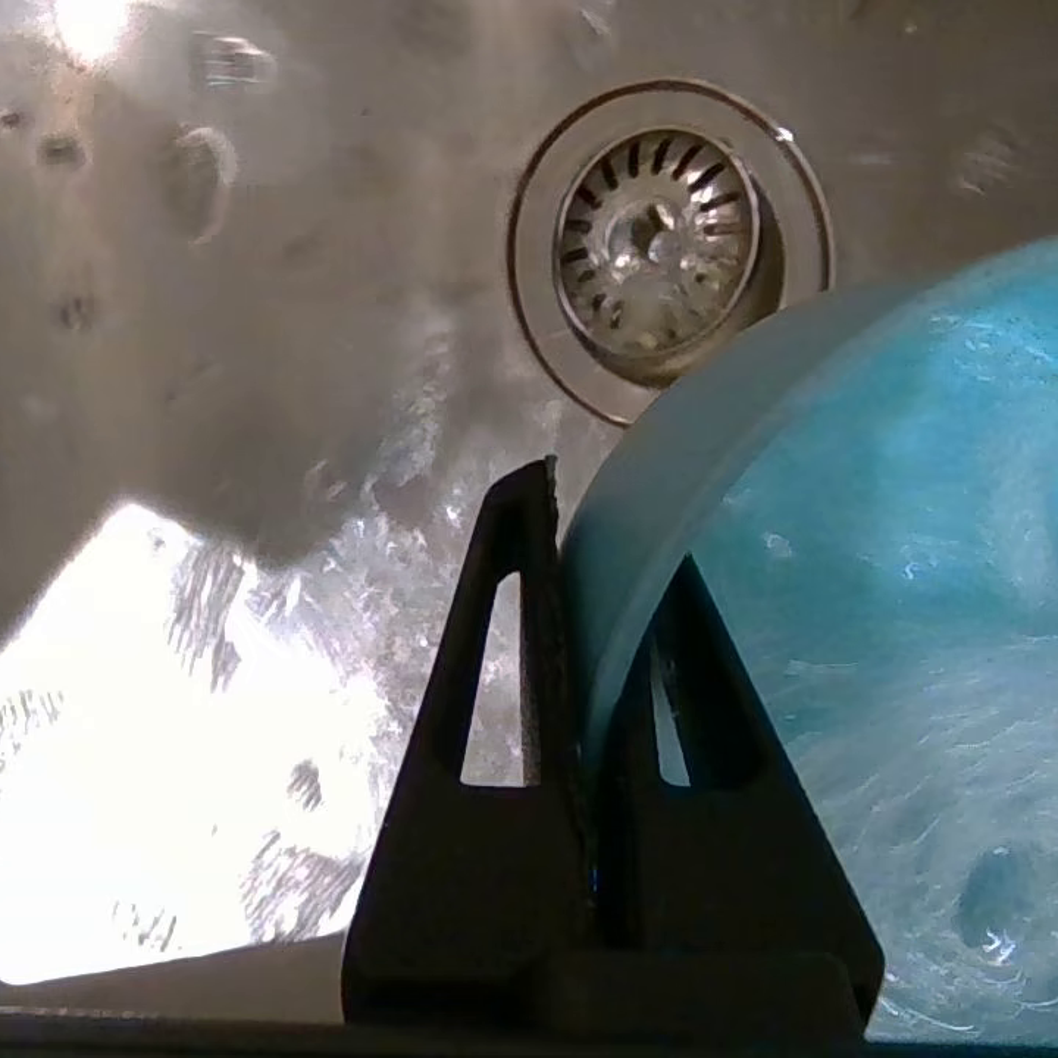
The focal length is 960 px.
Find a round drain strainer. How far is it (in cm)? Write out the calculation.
Pixel: (656, 254)
Endpoints: (584, 340), (725, 152)
Span in the image = √((725 - 584)² + (340 - 152)²) = 235 px
Actual span ≈ 7.9 cm
Depth = focal length · actual span / span in the image = 960 · 7.9 / 235 = 32.3 cm
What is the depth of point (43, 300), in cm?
27.4
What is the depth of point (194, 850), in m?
0.30
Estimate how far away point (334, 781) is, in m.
0.31
